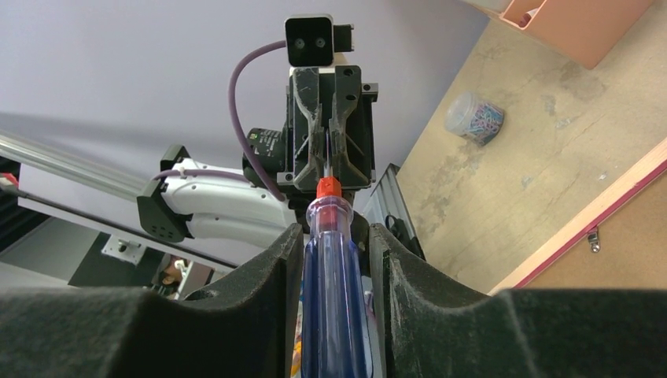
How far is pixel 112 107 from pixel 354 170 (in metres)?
0.725

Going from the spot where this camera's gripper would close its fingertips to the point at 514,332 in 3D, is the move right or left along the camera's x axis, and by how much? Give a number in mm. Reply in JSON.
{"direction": "right", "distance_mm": 18}

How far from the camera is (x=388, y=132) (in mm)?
746

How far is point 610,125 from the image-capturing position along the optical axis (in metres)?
0.301

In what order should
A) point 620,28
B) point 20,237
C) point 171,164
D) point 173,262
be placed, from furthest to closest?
point 20,237 → point 173,262 → point 171,164 → point 620,28

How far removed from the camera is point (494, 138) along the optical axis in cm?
45.8

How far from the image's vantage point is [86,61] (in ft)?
2.251

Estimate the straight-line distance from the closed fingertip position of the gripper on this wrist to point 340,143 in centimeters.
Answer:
8.0

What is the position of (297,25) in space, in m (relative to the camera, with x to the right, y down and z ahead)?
(-0.036, -0.145, 0.292)

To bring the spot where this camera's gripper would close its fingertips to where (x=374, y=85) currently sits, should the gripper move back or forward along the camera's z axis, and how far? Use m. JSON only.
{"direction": "forward", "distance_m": 0.150}

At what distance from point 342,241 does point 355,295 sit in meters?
0.025

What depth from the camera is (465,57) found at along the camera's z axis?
660mm

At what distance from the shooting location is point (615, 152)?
0.942ft

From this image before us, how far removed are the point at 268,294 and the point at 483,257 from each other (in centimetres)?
37.1

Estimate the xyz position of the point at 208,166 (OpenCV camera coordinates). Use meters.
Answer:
(-0.173, -0.037, 0.449)

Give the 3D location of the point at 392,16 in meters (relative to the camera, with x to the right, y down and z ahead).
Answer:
(0.097, -0.329, 0.630)

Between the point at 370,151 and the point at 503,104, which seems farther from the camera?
the point at 503,104

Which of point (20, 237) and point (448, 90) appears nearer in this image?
point (448, 90)

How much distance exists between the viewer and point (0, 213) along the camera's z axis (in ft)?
10.156

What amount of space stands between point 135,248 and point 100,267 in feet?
0.401

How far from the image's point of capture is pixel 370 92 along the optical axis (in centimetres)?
29.6

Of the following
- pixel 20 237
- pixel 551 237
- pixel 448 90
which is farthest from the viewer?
pixel 20 237

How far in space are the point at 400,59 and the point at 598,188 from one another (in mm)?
470

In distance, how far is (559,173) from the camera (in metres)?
0.335

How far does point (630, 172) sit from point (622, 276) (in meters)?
0.077

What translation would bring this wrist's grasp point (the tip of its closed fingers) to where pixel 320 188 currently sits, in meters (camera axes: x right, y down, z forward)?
(-0.008, -0.018, 0.014)

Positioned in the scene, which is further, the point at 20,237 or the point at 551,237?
the point at 20,237
